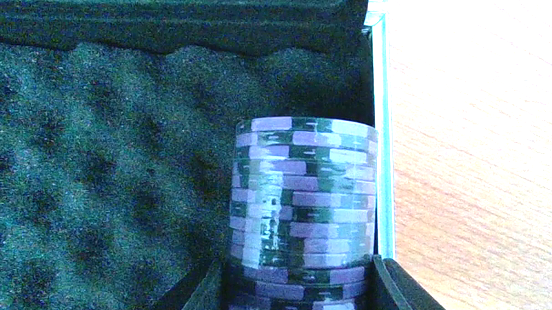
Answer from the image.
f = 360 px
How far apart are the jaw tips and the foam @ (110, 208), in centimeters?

6.2

